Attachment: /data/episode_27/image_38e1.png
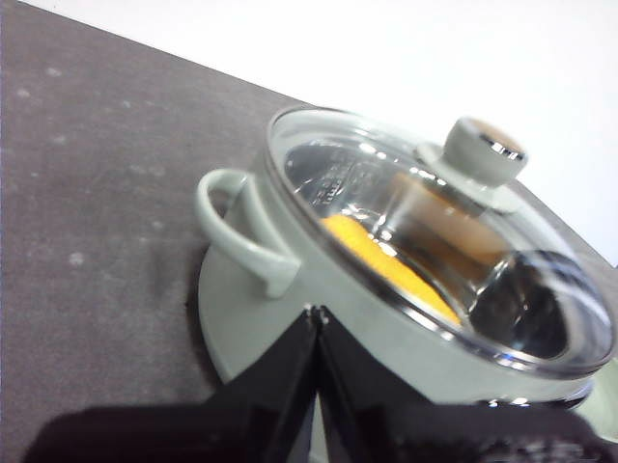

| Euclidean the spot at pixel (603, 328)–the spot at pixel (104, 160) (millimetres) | 409 |
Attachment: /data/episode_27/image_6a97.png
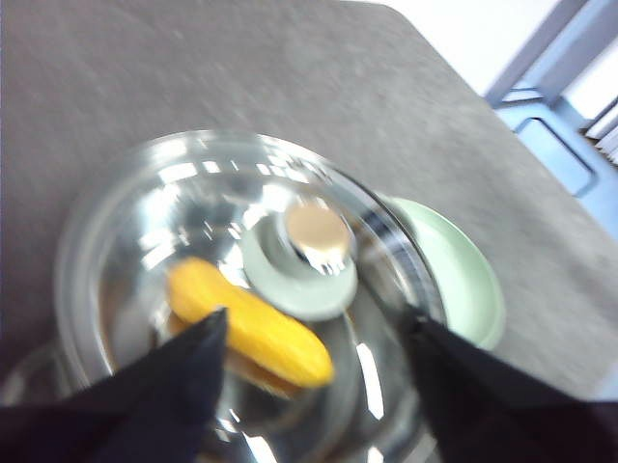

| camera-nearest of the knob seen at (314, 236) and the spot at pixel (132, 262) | knob seen at (314, 236) |
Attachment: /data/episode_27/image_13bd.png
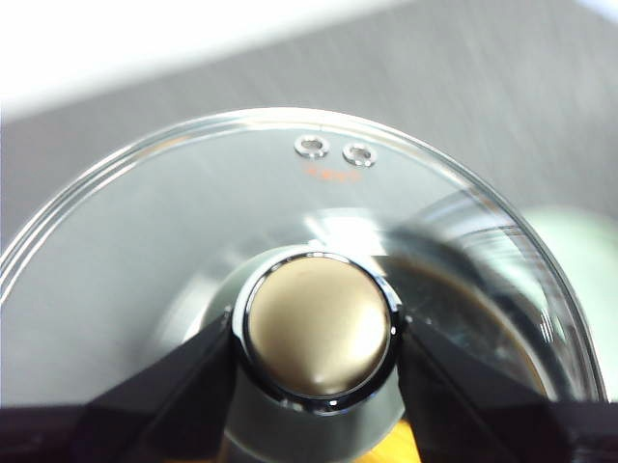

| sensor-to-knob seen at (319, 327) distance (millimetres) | 104 |
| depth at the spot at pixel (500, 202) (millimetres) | 243 |
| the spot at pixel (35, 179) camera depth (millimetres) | 515 |
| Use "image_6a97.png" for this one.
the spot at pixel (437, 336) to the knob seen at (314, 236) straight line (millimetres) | 129 |
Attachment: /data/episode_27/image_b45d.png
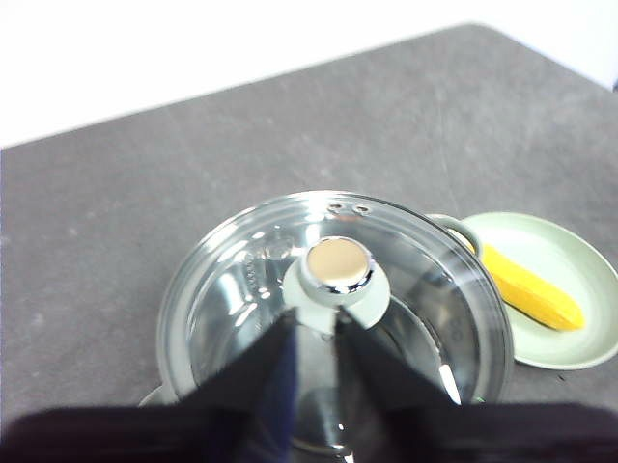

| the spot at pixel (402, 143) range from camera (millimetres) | 681 |
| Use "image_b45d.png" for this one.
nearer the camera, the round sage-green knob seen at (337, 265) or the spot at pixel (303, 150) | round sage-green knob seen at (337, 265) |
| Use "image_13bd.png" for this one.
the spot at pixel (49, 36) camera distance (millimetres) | 540 |
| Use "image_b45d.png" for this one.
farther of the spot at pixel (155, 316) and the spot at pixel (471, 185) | spot at pixel (471, 185) |
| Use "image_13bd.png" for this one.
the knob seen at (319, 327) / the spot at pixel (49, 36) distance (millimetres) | 607 |
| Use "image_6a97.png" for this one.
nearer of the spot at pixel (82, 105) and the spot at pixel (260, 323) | spot at pixel (260, 323) |
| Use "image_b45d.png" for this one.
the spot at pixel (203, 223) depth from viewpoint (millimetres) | 558 |
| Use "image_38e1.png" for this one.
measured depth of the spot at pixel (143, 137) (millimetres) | 464 |
